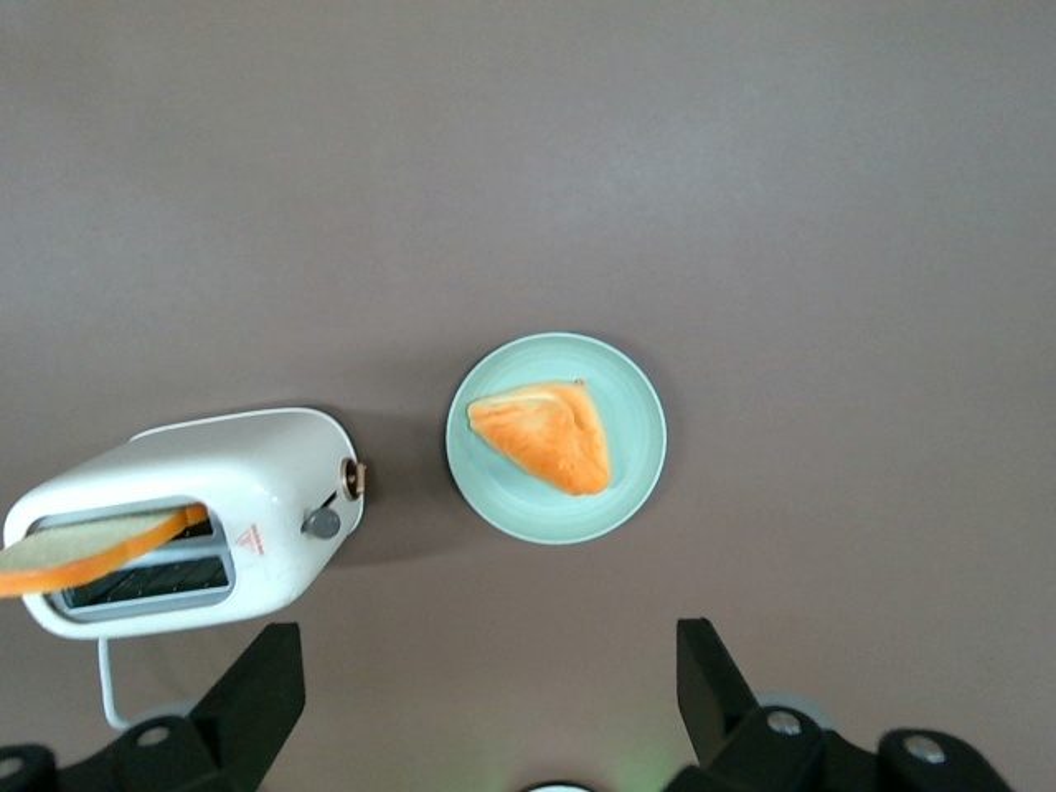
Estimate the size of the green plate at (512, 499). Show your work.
Real size ≈ 20.1 cm
Edge pixels: (446, 438), (665, 438)
Size in pixels = 665 - 446 = 219 px
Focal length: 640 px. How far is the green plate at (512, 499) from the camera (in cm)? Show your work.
Distance = focal length * real size / size in pixels = 640 * 20.1 / 219 = 58.7 cm
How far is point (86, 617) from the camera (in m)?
0.481
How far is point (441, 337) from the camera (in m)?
0.584
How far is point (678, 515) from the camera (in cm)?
61.5
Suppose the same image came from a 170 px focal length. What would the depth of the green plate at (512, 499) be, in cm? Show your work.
Distance = focal length * real size / size in pixels = 170 * 20.1 / 219 = 15.6 cm
